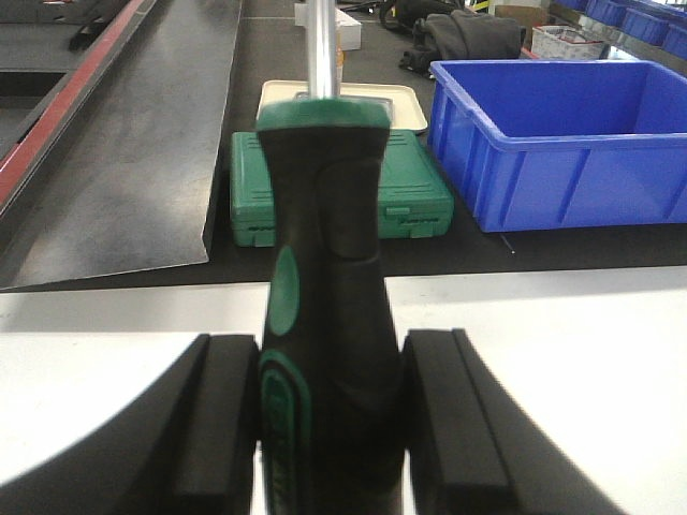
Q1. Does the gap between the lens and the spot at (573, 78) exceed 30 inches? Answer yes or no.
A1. Yes

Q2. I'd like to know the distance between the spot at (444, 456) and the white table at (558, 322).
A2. About 30.1 inches

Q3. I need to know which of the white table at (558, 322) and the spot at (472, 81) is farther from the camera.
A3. The spot at (472, 81)

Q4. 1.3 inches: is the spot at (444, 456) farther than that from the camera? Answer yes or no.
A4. Yes

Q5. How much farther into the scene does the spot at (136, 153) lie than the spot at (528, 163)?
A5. About 7.7 inches

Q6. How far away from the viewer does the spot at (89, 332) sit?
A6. About 28.1 inches

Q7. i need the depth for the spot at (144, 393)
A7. About 3.7 inches

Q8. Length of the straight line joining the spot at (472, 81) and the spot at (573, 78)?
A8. About 8.4 inches

